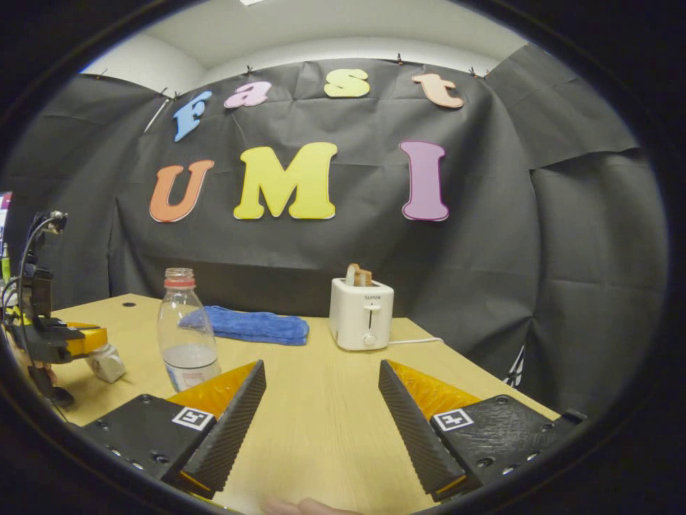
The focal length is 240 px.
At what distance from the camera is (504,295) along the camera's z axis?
0.65 metres

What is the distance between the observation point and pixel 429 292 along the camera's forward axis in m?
0.72

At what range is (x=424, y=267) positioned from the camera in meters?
0.72

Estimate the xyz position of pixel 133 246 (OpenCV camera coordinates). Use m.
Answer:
(-0.859, -0.083, 0.688)

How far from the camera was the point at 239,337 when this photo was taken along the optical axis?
50.3 centimetres

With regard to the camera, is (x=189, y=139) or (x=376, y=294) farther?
(x=189, y=139)

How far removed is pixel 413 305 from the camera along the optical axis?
0.74 meters

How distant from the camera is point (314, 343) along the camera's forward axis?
0.53m

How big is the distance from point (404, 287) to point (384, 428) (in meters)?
0.55

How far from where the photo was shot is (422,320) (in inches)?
28.37

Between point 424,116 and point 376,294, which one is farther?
point 424,116

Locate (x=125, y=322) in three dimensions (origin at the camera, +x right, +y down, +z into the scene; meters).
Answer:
(-0.627, 0.194, 0.434)

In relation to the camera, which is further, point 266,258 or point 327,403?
point 266,258

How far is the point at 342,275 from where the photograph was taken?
736mm

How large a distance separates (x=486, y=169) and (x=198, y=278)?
1106mm

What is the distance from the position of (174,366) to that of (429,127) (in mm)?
952

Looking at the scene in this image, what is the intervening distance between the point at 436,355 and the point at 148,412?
21.96 inches

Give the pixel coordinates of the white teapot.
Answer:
[107,362]
